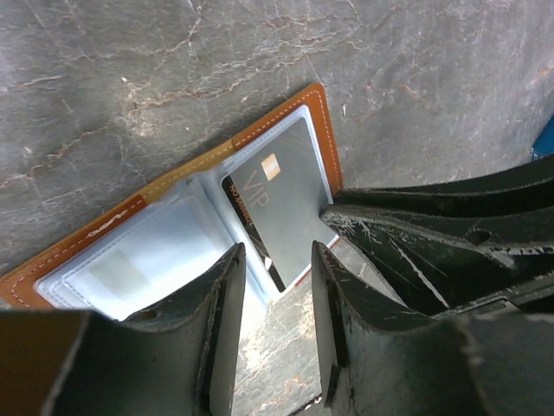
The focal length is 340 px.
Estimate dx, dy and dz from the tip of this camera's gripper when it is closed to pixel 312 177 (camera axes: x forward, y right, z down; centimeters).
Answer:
(3.4, 1.8, -3.7)

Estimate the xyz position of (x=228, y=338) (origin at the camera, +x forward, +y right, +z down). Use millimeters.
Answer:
(94, -15, 36)

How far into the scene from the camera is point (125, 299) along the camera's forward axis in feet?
0.454

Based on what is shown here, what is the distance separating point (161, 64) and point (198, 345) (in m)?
0.104

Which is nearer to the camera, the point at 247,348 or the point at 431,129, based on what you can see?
the point at 247,348

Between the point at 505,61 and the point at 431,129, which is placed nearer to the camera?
the point at 431,129

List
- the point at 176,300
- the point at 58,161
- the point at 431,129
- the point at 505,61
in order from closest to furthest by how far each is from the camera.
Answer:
1. the point at 176,300
2. the point at 58,161
3. the point at 431,129
4. the point at 505,61

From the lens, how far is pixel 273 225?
0.569 ft

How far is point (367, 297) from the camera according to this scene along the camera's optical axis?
0.288 ft

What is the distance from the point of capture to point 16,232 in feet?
0.379

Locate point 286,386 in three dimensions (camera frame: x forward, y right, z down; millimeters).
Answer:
(256, 3, 135)

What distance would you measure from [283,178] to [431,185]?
0.078 metres

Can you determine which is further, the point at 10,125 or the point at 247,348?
the point at 247,348

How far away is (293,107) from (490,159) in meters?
0.269

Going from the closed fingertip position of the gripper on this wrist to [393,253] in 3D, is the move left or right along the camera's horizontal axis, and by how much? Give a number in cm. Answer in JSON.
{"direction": "right", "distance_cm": 6.1}

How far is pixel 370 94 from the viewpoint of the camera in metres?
0.198

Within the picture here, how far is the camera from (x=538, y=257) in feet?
0.437

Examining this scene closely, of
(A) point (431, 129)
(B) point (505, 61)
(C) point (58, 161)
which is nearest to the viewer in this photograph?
(C) point (58, 161)

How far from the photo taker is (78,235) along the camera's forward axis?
0.127 metres

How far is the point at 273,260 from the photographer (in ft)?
0.595

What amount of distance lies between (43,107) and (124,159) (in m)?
0.030

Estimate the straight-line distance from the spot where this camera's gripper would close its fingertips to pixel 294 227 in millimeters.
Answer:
39

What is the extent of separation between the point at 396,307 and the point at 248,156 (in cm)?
9.5

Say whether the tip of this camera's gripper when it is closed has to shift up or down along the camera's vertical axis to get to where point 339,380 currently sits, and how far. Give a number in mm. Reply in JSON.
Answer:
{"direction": "down", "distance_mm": 19}

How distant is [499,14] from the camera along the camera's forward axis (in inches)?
10.00

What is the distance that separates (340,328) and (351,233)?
120mm

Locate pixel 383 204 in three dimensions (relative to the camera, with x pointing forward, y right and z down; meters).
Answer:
(0.185, 0.056, -0.003)
